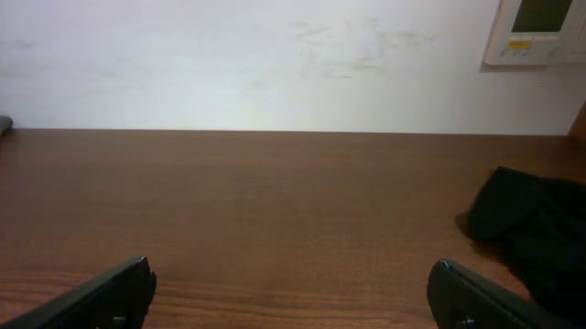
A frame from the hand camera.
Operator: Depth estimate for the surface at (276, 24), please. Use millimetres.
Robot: 530
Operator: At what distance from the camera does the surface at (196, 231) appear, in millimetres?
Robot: 362
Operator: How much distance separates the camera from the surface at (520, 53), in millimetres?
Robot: 526
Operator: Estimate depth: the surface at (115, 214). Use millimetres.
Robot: 394
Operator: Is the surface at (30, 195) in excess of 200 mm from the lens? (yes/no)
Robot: Yes.
